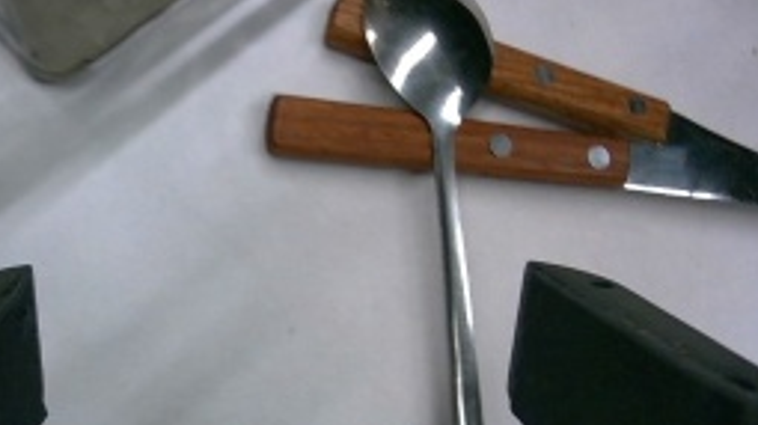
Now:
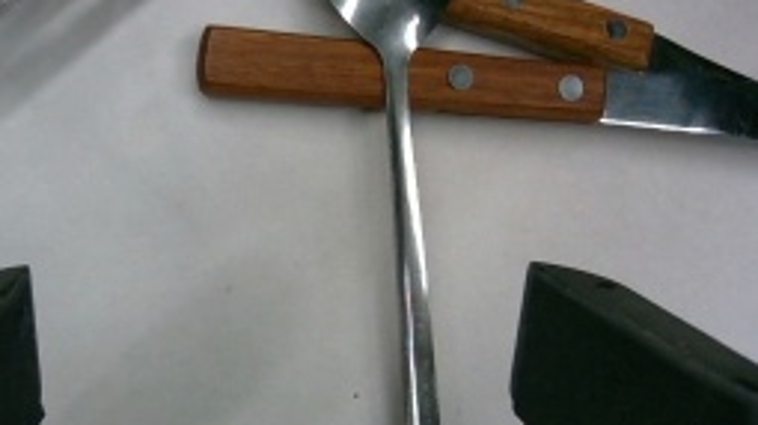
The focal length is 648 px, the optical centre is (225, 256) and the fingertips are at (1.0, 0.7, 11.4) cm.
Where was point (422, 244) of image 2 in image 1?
[468, 293]
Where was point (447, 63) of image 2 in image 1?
[488, 133]
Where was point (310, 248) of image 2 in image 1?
[364, 295]
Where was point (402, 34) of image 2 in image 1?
[448, 106]
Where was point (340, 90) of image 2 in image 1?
[392, 154]
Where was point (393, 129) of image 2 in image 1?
[441, 189]
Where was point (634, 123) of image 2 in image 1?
[654, 189]
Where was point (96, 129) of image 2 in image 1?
[173, 183]
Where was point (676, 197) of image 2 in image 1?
[694, 257]
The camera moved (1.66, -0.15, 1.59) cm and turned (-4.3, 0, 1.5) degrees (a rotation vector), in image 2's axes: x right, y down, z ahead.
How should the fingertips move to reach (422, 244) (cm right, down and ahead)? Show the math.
In image 1: (468, 293)
Lens distortion: small
With the camera's turn undone = (468, 293) rotated by (4.3, 0, -1.5) degrees = (468, 238)
Disparity in x = 468 - 422 = 46 px
Pixels from centre = 468 - 225 = 243 px
Depth = (focal length × move right - pixels from centre × move ahead) / disparity = (648 × 1.66 - 243 × 1.59) / 46 = (1075.68 - 386.37) / 46 = 689.31 / 46 = 15.0 cm
Right of the camera = (x - centre x) × depth / focal length = (422 - 225) × 15.0 / 648 = 4.6 cm
Down from the camera = (y - centre y) × depth / focal length = (244 - 256) × 15.0 / 648 = -0.3 cm
From the fingertips = (right, down, depth) - fingertips = (4.6, -0.3, 15.0) - (1.0, 0.7, 11.4) = (3.6, -1.0, 3.6) cm
Is that point where the fingertips would close? no
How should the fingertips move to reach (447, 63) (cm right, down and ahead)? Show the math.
In image 1: (488, 133)
Lens distortion: small
With the camera's turn undone = (488, 133) rotated by (4.3, 0, -1.5) degrees = (489, 75)
Disparity in x = 489 - 447 = 42 px
Pixels from centre = 489 - 225 = 264 px
Depth = (focal length × move right - pixels from centre × move ahead) / disparity = (648 × 1.66 - 264 × 1.59) / 42 = (1075.68 - 419.76) / 42 = 655.92 / 42 = 15.6 cm
Right of the camera = (x - centre x) × depth / focal length = (447 - 225) × 15.6 / 648 = 5.3 cm
Down from the camera = (y - centre y) × depth / focal length = (63 - 256) × 15.6 / 648 = -4.6 cm
From the fingertips = (right, down, depth) - fingertips = (5.3, -4.6, 15.6) - (1.0, 0.7, 11.4) = (4.3, -5.3, 4.2) cm
Is that point where the fingertips would close? no
